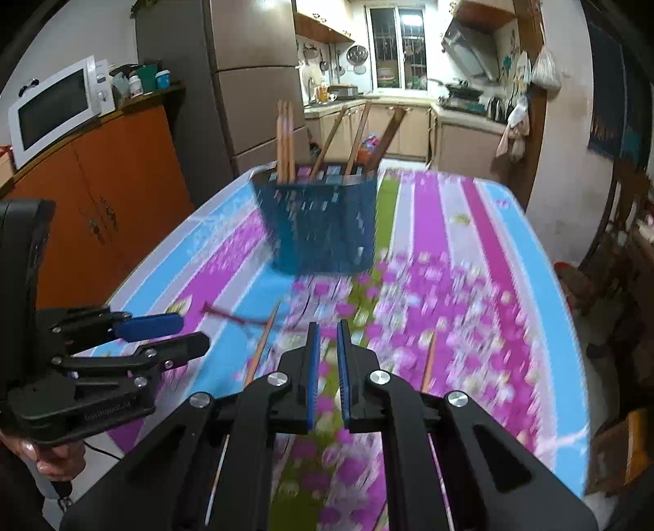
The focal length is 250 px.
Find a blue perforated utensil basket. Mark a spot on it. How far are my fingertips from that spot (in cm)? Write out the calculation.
Where the fingertips would meet: at (330, 339), depth ~ 12.9 cm
Blue perforated utensil basket: at (323, 229), depth ~ 29.1 cm
Forward = object depth - fingertip depth = 29.1 - 12.9 = 16.2 cm
Right of the fingertips ~ -0.7 cm
Down from the fingertips ~ -8.4 cm
Total distance = sqrt(forward**2 + right**2 + down**2) = sqrt(16.2**2 + (-0.7)**2 + (-8.4)**2) = 18.3 cm
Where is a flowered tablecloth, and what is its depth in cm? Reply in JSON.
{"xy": [491, 266], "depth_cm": 32.9}
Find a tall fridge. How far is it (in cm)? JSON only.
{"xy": [254, 82], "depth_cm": 76.9}
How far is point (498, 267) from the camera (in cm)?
32.4
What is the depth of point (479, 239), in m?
0.38
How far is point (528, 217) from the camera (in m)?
1.14
